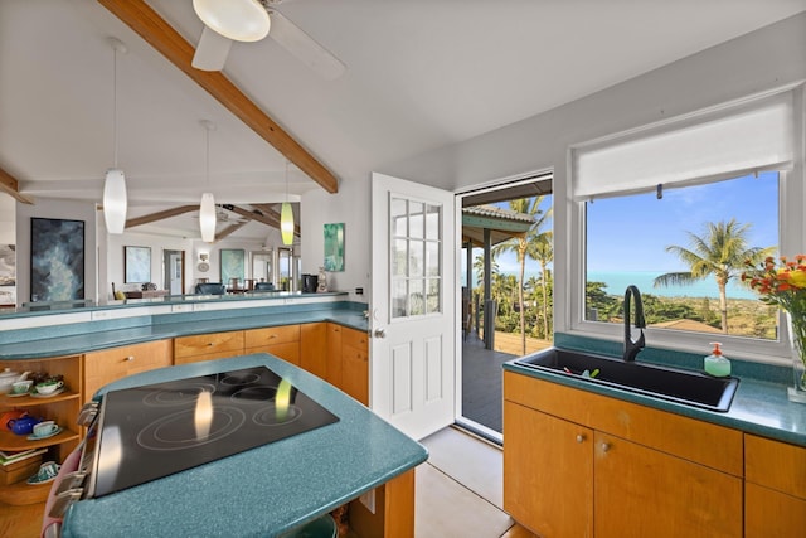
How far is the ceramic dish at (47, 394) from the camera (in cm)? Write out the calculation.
Endpoints: (29, 395), (65, 390)
True span ≈ 20.7 cm
Span in pixels = √((65 − 29)² + (395 − 390)²) = 36 px
Focal length ≈ 340 px
Distance from the camera = focal length × true span / span in pixels = 340 × 20.7 / 36 = 195.5 cm
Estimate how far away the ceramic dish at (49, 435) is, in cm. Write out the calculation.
Endpoints: (28, 439), (61, 428)
True span ≈ 19.6 cm
Span in pixels = √((61 − 28)² + (439 − 428)²) = 35 px
Distance from the camera = focal length × true span / span in pixels = 340 × 19.6 / 35 = 190.4 cm
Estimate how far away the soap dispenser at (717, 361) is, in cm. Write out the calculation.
Endpoints: (717, 342), (717, 377)
True span ≈ 15.6 cm
Span in pixels = 377 − 342 = 35 px
Distance from the camera = focal length × true span / span in pixels = 340 × 15.6 / 35 = 151.5 cm
